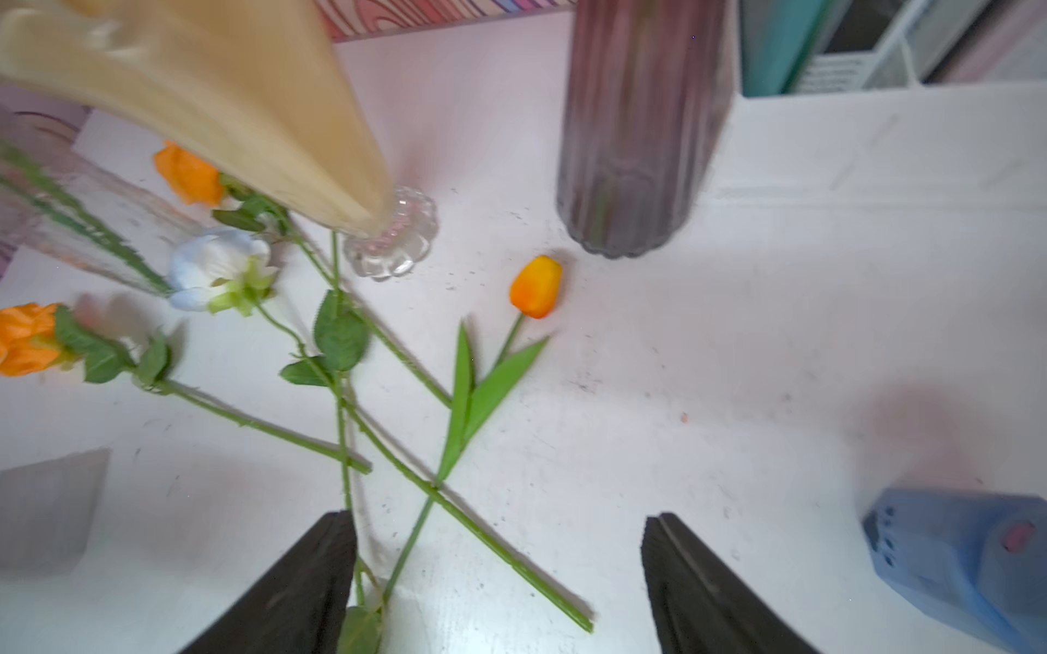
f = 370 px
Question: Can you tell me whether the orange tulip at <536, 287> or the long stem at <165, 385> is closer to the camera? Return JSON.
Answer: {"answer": "orange tulip"}

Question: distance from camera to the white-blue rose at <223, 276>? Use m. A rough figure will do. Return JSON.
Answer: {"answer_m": 0.32}

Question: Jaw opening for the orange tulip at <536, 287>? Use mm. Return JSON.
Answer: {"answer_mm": 32}

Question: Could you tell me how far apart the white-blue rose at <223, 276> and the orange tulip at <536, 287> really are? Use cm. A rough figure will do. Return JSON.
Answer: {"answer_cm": 27}

